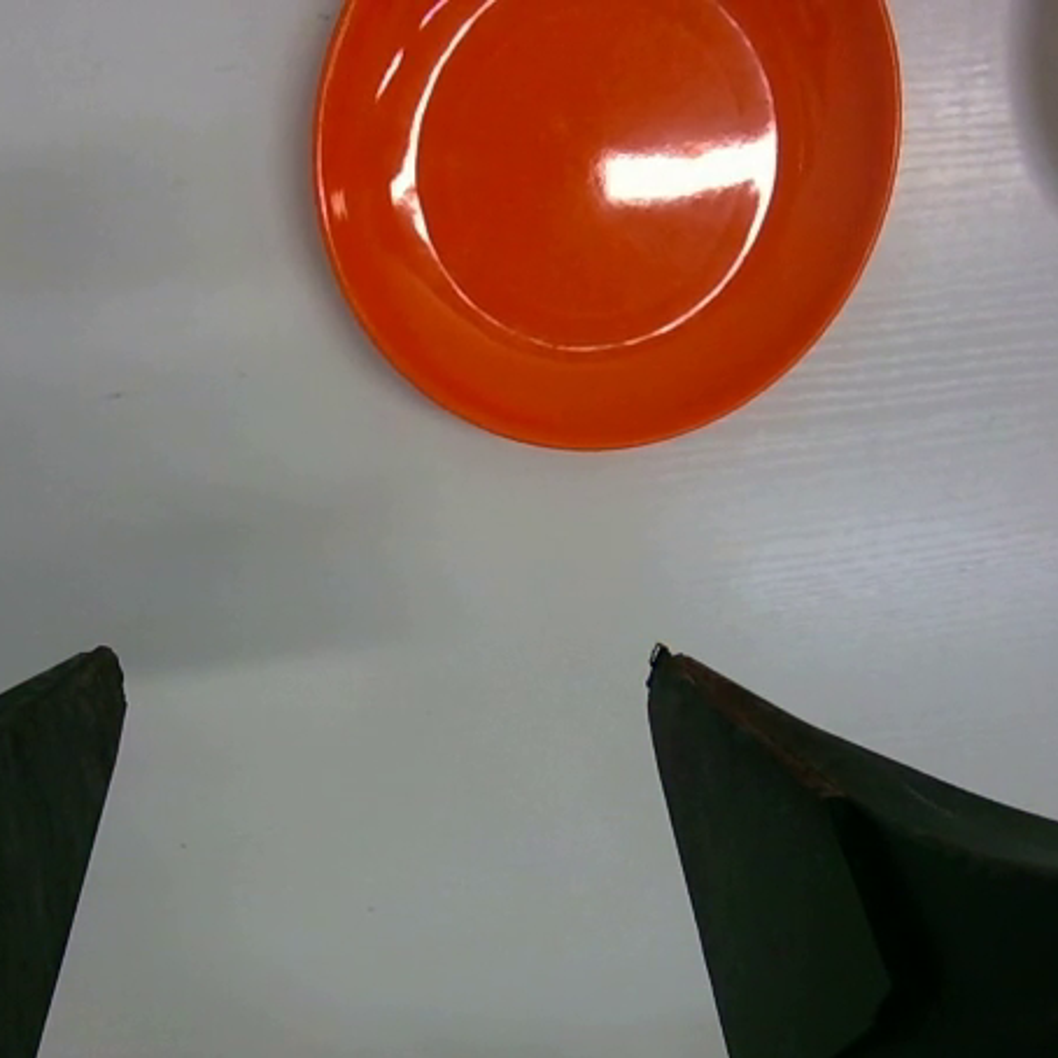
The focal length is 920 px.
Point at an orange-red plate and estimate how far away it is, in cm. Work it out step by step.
Position in the image: (604, 210)
Opposite edges: (322, 223), (879, 223)
Size in pixels = 879 - 322 = 557 px
Actual size ~ 14.9 cm
Depth = focal length * actual size / size in pixels = 920 * 14.9 / 557 = 24.6 cm
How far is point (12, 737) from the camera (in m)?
0.11
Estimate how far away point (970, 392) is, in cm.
27.1
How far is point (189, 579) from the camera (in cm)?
29.3
